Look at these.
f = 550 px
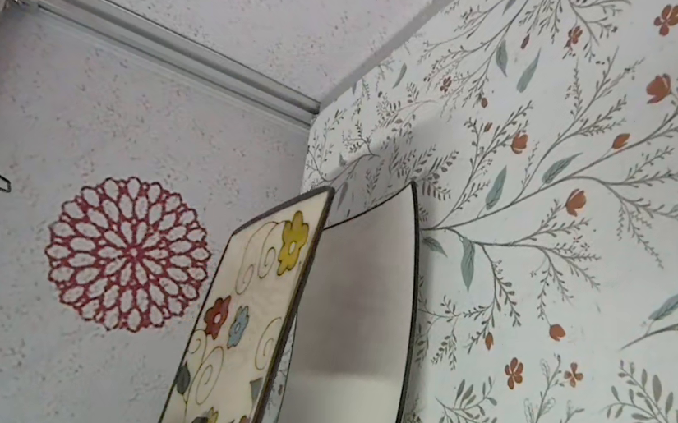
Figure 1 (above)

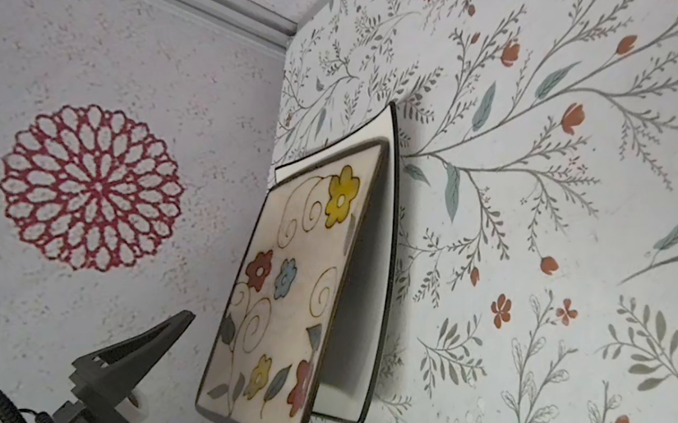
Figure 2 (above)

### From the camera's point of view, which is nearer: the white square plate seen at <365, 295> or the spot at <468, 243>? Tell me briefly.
The spot at <468, 243>.

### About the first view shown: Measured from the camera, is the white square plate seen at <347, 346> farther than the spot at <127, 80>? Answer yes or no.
no

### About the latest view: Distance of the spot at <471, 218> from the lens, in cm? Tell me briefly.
33.7 centimeters or so.

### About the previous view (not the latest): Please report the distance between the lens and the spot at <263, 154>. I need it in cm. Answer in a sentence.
That's 78.8 centimeters.

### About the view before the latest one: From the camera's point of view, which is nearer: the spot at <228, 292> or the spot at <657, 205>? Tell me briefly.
Looks like the spot at <657, 205>.

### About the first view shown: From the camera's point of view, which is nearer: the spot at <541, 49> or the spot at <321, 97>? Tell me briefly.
Going with the spot at <541, 49>.

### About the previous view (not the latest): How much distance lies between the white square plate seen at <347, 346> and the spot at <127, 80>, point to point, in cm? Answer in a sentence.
It's about 43.6 centimeters.

